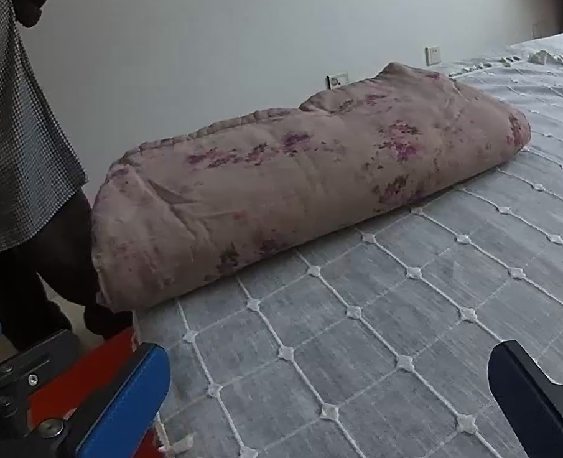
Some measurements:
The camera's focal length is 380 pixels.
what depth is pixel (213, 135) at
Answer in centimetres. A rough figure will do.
56 cm

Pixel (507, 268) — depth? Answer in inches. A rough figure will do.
13 in

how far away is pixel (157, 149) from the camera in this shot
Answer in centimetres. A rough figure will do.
56 cm

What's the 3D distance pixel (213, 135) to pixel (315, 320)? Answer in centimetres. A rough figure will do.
33 cm

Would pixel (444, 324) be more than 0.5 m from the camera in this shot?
No

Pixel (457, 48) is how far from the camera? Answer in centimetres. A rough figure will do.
156 cm

